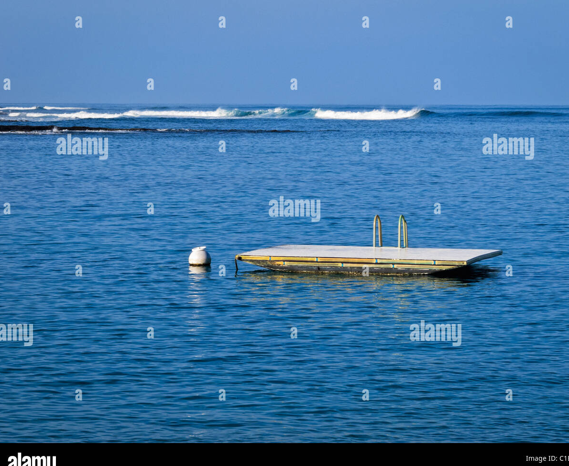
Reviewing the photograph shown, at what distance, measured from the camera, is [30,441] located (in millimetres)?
13954

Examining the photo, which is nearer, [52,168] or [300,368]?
[300,368]

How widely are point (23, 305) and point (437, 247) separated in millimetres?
14991

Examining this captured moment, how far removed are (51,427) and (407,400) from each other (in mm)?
5927

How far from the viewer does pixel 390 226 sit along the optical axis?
128ft

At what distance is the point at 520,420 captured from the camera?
14792 mm

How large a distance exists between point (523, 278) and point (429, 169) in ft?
134

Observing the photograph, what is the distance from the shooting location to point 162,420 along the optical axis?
14.7 m

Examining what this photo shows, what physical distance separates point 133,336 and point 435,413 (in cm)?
766

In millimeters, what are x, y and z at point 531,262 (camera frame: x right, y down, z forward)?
(8003, 959, 29572)

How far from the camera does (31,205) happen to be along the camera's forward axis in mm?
45638

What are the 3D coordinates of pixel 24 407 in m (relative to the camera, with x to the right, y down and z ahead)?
(-4.36, 2.92, 15.41)

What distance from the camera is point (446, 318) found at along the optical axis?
2149 centimetres

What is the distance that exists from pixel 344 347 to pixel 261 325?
105 inches

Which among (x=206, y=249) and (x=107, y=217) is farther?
(x=107, y=217)

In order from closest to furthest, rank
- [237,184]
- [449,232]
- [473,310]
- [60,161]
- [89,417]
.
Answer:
[89,417]
[473,310]
[449,232]
[237,184]
[60,161]

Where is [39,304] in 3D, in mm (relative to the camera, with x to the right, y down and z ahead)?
(-6209, 1805, 23307)

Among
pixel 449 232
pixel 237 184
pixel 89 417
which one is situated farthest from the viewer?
pixel 237 184

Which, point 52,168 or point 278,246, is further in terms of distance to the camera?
point 52,168

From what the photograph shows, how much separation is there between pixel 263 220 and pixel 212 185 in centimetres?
1643

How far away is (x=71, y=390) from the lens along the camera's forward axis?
53.7ft

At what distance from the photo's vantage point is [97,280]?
26.5 meters

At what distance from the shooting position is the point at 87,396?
1599 cm
